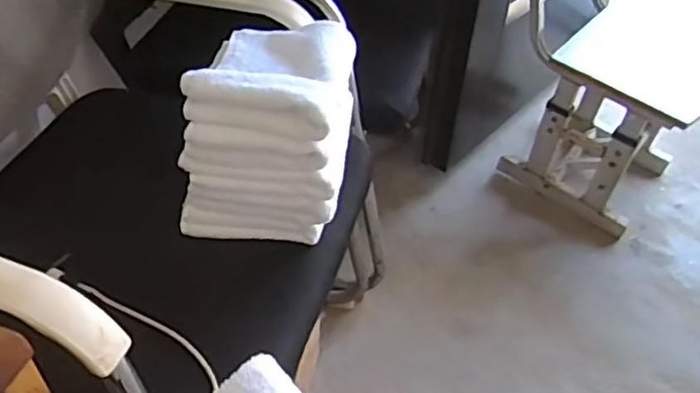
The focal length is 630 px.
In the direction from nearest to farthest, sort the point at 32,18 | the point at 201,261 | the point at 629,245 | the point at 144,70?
the point at 32,18
the point at 144,70
the point at 201,261
the point at 629,245

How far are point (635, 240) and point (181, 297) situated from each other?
97.7cm

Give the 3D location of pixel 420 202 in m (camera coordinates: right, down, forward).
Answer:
(0.163, 0.014, 1.439)

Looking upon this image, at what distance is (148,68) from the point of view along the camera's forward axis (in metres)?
1.101

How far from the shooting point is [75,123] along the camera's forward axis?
3.642 ft

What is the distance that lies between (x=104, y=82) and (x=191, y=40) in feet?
0.540

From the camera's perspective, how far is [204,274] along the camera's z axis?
4.005ft

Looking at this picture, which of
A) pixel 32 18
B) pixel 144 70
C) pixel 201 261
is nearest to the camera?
pixel 32 18

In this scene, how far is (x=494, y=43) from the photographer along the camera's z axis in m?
1.323

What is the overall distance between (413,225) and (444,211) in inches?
3.21

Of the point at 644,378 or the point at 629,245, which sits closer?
the point at 644,378

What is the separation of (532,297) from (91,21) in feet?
3.238

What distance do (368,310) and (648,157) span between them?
85.3 centimetres

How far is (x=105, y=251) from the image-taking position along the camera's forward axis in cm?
118.4

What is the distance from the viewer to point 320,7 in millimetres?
860

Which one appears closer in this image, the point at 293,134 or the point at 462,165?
the point at 293,134

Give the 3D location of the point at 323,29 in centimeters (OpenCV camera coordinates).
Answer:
(-3.2, -19.6, 73.5)

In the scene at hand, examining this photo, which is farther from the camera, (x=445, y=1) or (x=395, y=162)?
(x=395, y=162)

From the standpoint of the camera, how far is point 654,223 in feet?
4.764

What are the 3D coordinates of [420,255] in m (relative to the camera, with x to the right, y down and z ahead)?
(0.155, 0.131, 1.380)

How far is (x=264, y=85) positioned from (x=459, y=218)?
0.875 metres

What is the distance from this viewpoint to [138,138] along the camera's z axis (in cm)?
114.9

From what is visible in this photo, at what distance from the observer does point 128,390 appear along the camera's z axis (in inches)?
20.58
